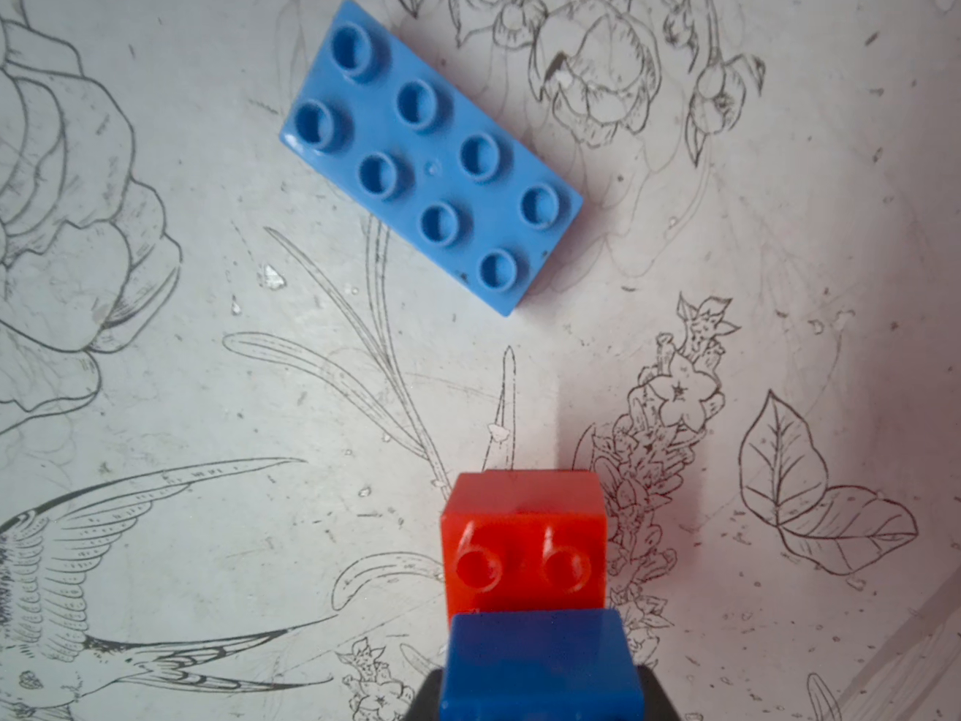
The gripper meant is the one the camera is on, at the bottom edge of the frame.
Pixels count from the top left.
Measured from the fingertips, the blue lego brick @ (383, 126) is 11.7 cm away.
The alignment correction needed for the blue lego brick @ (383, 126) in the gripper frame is 3.5 cm to the left and 9.3 cm up.
